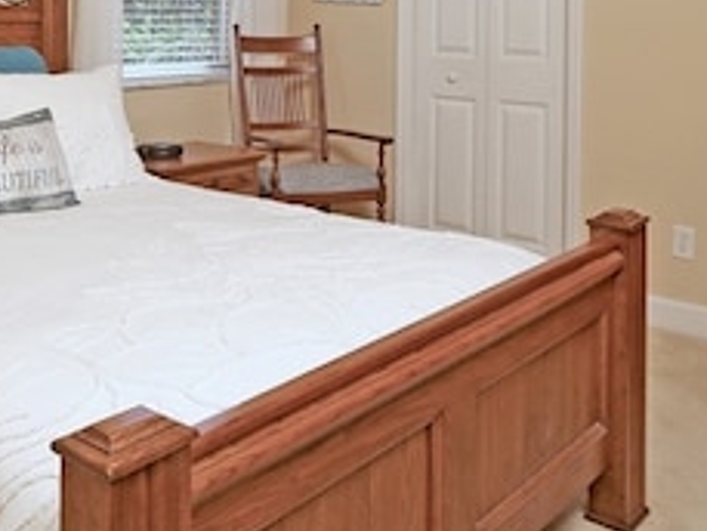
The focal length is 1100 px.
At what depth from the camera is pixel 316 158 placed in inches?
186

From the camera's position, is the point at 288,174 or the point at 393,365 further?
the point at 288,174

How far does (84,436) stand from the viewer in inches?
43.5

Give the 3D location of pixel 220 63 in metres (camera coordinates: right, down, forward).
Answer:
(-0.59, -0.89, 4.77)

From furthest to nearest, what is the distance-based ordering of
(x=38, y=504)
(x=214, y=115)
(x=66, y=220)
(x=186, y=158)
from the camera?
(x=214, y=115) > (x=186, y=158) > (x=66, y=220) > (x=38, y=504)

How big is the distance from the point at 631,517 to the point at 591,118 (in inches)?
82.7

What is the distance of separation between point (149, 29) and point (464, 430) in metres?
3.03

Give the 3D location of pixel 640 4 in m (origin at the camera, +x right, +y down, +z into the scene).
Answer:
(1.03, -0.96, 4.15)

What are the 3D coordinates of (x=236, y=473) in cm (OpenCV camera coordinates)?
(-14, 25, 131)

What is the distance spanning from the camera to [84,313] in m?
1.82

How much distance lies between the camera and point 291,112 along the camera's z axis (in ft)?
15.4

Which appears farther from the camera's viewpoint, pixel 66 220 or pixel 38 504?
pixel 66 220

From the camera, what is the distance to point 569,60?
4.34m

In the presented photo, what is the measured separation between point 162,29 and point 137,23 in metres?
0.14

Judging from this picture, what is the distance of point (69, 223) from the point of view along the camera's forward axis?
2584mm

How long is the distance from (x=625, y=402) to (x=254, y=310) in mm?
1010

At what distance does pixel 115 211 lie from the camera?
278 centimetres

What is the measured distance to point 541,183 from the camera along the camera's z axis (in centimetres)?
450

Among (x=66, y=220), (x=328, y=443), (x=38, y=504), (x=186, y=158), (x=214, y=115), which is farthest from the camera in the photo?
(x=214, y=115)

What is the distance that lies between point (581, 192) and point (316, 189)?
3.39 ft

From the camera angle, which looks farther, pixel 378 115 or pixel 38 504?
pixel 378 115

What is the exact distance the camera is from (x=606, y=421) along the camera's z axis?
2.53 metres

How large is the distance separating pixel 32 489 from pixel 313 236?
52.0 inches
